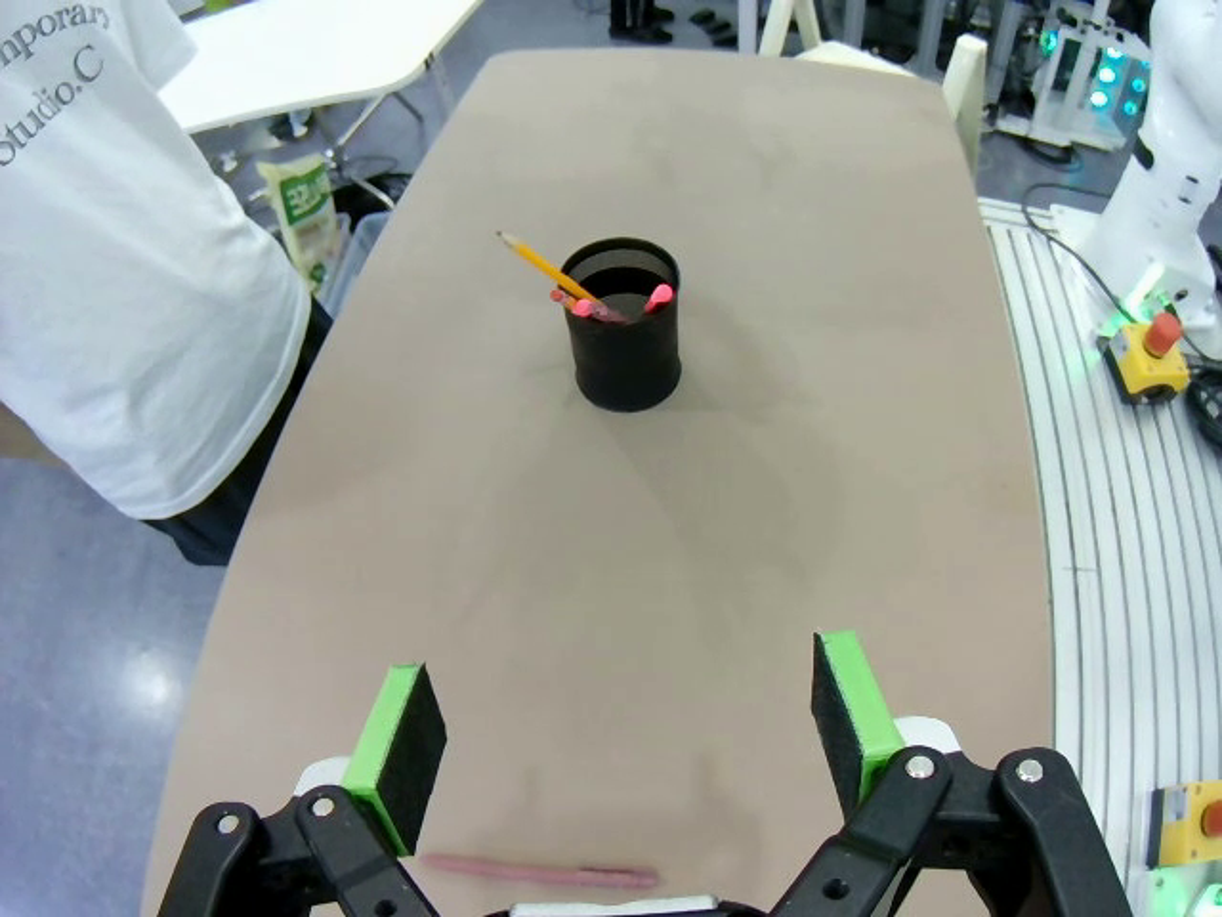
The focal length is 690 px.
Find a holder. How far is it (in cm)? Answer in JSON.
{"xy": [625, 348], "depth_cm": 45.5}
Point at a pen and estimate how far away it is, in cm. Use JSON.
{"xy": [539, 874], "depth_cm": 36.3}
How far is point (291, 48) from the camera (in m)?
0.95
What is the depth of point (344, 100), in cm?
84.2
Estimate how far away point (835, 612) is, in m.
0.43
